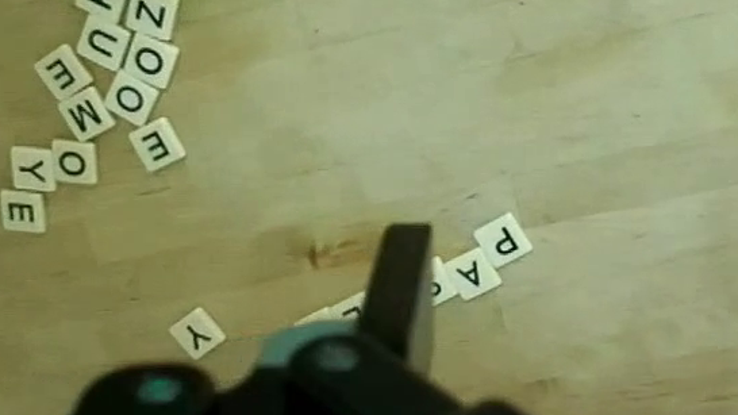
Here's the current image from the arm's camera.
Quick one: depth of the point at (103, 66) in cm? Just the number.
=> 43
Distance of the point at (348, 242) from the lens in cm? Just the number.
=> 43
Which is at less depth: the point at (396, 264) or the point at (356, 172)?
=> point at (396, 264)
What's the distance from my viewpoint to the point at (549, 318) in cm? Just the number.
=> 42
What distance is the point at (341, 156) from the camera at in cm? Just the number.
=> 42
Estimate depth: the point at (445, 357). Answer in cm. Just the number.
=> 44
